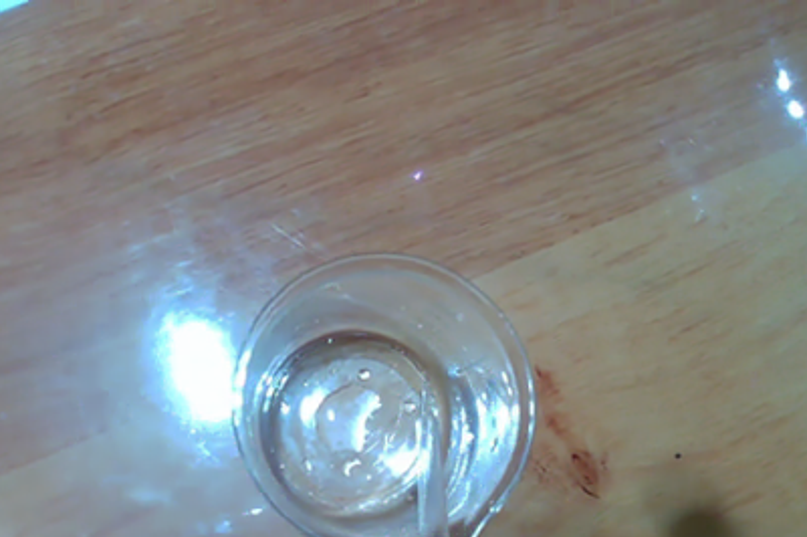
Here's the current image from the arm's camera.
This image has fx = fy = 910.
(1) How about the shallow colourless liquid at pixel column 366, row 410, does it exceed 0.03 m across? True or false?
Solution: True.
